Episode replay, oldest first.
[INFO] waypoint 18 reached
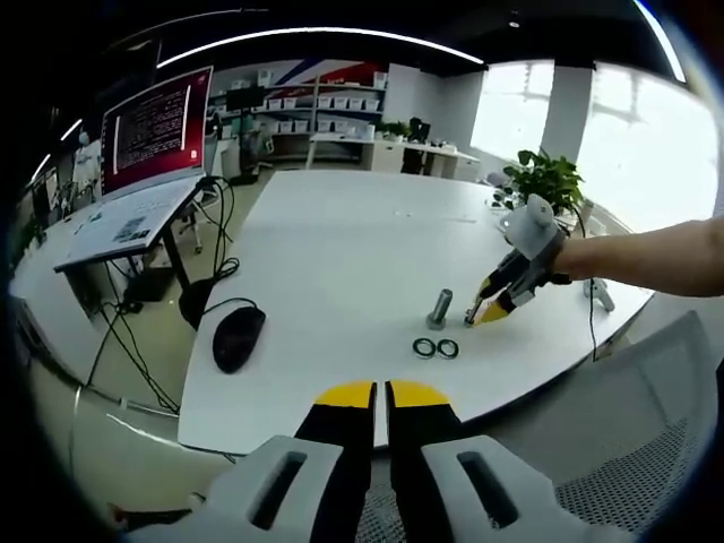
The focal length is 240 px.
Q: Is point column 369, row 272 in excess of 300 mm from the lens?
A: Yes.
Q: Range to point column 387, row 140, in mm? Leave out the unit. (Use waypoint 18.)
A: 2985
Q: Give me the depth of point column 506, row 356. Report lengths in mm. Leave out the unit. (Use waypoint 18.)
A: 334
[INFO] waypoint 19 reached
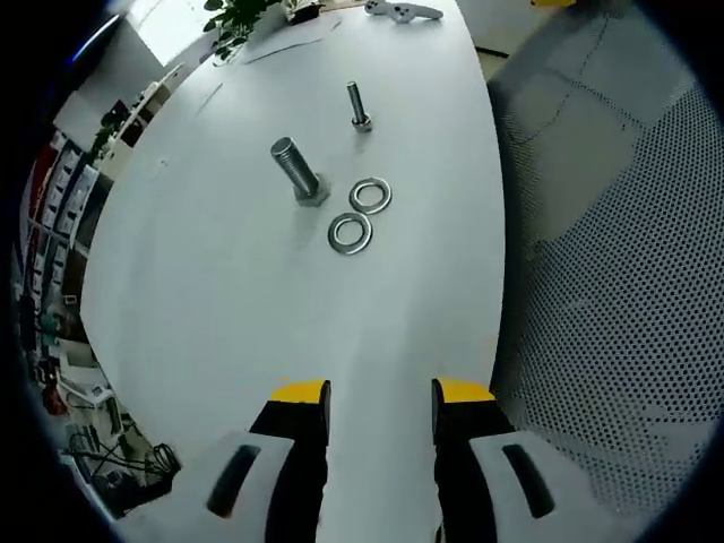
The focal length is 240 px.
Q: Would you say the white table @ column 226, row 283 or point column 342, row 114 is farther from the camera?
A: point column 342, row 114
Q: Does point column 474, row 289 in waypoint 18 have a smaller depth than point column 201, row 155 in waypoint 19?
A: No.
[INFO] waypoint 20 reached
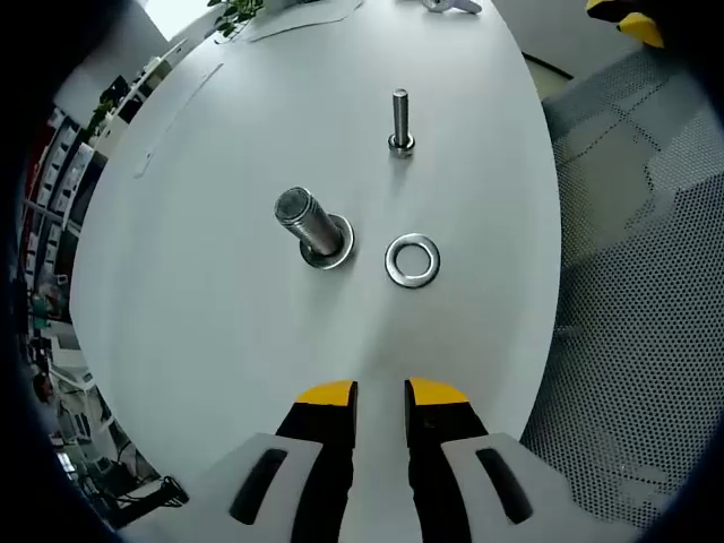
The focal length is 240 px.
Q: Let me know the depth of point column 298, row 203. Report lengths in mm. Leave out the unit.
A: 97
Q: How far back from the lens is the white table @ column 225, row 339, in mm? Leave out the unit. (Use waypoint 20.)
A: 160
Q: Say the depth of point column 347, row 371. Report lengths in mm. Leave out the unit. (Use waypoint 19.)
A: 165
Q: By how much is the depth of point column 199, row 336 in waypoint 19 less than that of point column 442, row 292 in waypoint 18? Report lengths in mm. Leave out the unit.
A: 152
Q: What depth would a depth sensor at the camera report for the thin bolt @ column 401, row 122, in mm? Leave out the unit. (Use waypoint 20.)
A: 135
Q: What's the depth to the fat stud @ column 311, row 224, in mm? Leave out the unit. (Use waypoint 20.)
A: 107
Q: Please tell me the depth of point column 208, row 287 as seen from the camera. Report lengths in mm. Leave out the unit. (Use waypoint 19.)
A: 201
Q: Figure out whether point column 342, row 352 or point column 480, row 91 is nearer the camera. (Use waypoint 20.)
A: point column 342, row 352
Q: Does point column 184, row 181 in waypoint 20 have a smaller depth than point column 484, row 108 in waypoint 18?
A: Yes.
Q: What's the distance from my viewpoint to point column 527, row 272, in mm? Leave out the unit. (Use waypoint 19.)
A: 165
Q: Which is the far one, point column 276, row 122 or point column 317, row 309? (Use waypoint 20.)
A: point column 276, row 122
